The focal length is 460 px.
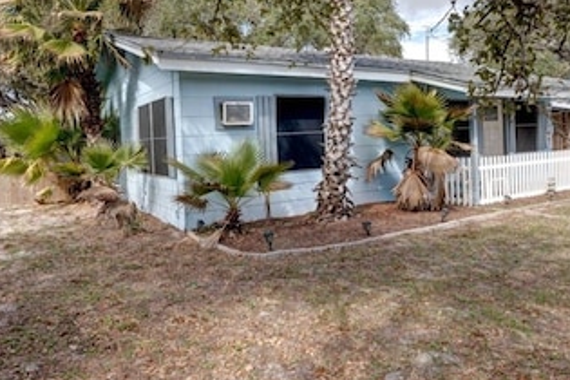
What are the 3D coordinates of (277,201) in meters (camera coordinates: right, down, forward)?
(-0.13, 0.17, 8.45)

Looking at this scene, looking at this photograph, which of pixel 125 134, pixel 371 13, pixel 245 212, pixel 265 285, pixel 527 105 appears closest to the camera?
pixel 527 105

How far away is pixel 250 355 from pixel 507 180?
25.3 ft

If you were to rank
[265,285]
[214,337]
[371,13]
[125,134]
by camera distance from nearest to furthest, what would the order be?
[214,337] < [265,285] < [125,134] < [371,13]

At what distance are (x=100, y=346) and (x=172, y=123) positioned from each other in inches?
174

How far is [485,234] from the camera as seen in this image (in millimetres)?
6871

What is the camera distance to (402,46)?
77.6 feet

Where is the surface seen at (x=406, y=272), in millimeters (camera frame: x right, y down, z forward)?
(1333, 874, 5233)

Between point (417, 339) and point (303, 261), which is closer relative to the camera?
point (417, 339)

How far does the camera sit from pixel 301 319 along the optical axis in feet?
13.5

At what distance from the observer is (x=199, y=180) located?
267 inches

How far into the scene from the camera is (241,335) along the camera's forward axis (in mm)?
3884

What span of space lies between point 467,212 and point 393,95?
2.64 m

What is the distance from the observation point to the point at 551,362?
10.9 ft

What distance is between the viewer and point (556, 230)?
6.96 meters

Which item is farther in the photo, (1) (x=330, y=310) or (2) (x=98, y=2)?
(2) (x=98, y=2)

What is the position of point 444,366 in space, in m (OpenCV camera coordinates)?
(1.08, 1.18, 3.30)

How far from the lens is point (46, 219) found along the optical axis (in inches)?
366

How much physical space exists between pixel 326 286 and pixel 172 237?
3268mm

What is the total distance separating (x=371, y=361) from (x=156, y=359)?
157 centimetres

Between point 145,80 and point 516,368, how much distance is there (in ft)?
25.8

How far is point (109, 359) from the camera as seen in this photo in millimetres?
3600

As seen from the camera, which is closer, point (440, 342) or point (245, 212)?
point (440, 342)
